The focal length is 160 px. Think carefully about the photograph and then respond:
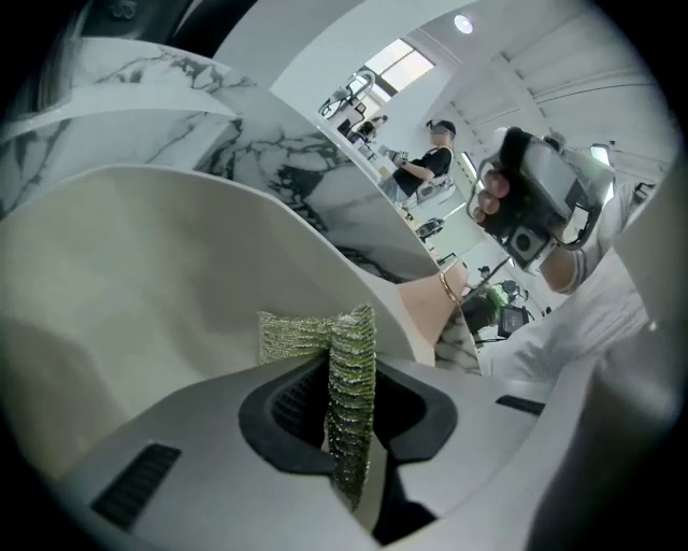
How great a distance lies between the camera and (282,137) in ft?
0.46

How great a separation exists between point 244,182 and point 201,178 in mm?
138

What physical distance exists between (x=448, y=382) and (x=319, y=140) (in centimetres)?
21.3

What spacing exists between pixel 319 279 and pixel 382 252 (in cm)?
11.1

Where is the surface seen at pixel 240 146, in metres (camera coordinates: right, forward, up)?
(-0.126, 0.151, 0.155)

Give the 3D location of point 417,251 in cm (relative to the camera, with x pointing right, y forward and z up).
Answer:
(8.7, 17.8, 2.5)

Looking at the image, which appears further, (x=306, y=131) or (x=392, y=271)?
(x=392, y=271)

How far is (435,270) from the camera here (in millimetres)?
183

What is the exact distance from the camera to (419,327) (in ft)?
0.34

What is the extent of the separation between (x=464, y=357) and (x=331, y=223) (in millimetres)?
189

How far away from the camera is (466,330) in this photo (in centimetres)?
12.6

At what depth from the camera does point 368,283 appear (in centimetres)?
9.9

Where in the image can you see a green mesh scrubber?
(349, 377)

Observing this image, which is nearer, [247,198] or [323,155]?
[247,198]

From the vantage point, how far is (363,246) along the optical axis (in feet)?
0.63

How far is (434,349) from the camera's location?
13.7cm

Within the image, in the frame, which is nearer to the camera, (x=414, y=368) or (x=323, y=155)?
(x=414, y=368)

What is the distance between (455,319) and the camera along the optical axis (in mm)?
143
